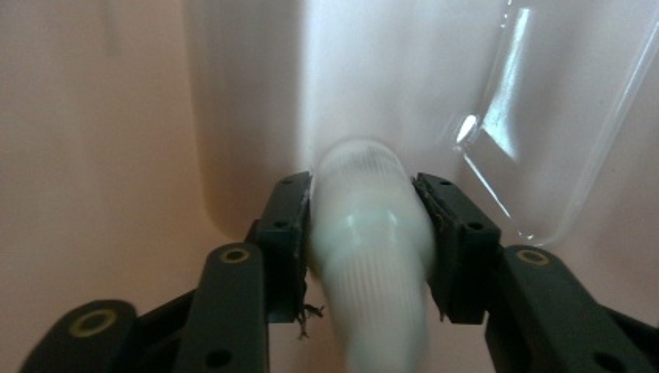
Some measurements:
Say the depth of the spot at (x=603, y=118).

approximately 11.2cm

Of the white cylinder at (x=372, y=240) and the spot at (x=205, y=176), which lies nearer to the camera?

the white cylinder at (x=372, y=240)

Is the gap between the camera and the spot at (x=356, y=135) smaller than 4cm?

no

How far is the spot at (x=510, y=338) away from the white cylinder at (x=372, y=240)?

approximately 3.2cm

